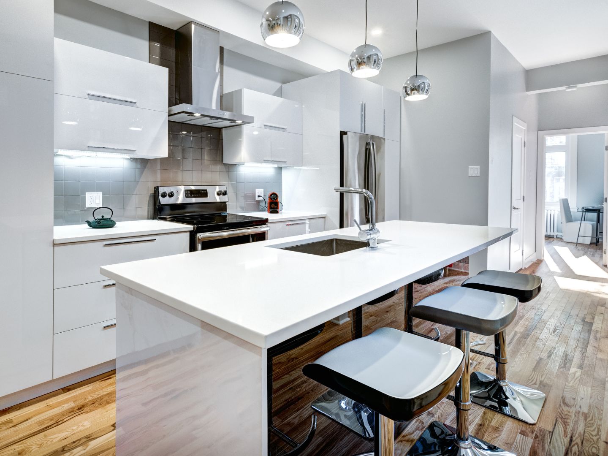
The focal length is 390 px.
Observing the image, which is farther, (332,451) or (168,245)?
(168,245)

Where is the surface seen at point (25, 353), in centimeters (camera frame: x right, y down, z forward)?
(-149, 67, 194)

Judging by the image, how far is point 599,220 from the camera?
8.52 metres

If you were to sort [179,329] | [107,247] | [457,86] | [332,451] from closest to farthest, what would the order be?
1. [179,329]
2. [332,451]
3. [107,247]
4. [457,86]

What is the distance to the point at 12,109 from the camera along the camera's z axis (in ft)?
6.13

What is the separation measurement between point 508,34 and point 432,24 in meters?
0.95

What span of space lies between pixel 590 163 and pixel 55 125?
10.00 meters

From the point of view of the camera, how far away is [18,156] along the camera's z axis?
191 centimetres

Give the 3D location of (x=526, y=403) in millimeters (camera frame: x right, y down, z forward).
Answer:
(1155, 920, 2148)

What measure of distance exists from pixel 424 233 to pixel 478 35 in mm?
2895

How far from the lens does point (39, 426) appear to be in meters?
1.79

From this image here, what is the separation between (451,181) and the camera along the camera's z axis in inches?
180

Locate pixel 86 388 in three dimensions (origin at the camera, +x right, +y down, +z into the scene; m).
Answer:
(-1.27, 0.93, 2.16)

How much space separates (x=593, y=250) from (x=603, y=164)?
218 cm

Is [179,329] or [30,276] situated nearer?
[179,329]

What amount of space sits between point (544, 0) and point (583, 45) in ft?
5.16

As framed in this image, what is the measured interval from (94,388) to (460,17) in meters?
4.35

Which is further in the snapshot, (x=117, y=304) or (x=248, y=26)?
(x=248, y=26)

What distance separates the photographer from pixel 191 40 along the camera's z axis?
305 cm

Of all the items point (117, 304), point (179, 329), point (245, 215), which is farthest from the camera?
point (245, 215)

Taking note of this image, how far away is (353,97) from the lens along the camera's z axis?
13.3ft

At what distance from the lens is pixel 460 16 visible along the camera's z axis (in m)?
3.84

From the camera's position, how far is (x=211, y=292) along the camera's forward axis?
3.61ft
